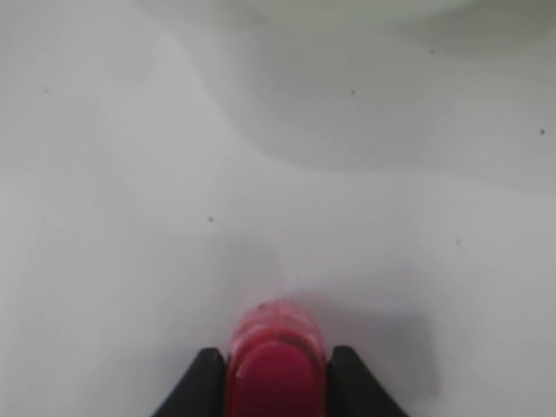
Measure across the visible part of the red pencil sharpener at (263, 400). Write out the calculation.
True size ≈ 1.9 cm
Edge pixels: (226, 400), (325, 400)
Size in the image = 325 − 226 = 99 px
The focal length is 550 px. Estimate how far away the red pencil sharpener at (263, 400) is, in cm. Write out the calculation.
Distance from the camera = focal length × true size / size in the image = 550 × 1.9 / 99 = 10.6 cm
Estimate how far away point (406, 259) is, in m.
0.132
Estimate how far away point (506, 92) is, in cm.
13.0
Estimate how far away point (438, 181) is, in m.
0.131
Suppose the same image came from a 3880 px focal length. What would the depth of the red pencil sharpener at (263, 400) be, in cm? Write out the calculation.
Distance from the camera = focal length × true size / size in the image = 3880 × 1.9 / 99 = 74.5 cm
